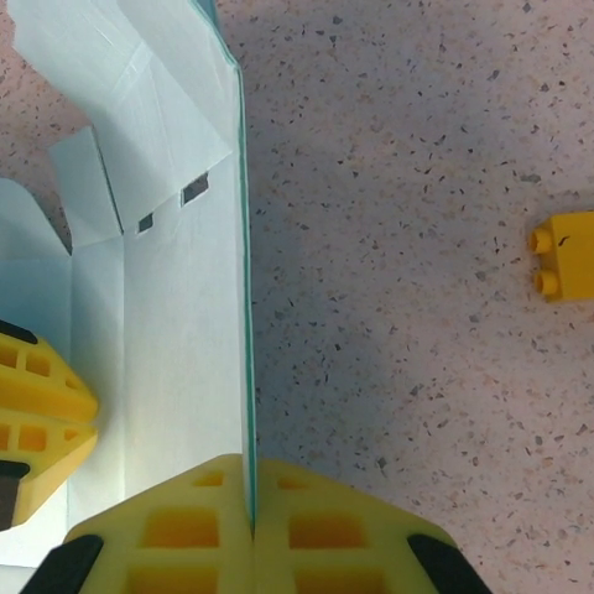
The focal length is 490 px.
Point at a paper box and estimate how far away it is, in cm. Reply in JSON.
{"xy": [144, 308], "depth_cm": 17.7}
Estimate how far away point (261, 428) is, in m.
0.203
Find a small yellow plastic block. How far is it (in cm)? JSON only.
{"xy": [587, 250], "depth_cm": 17.2}
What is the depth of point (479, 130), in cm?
19.9
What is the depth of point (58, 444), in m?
0.171
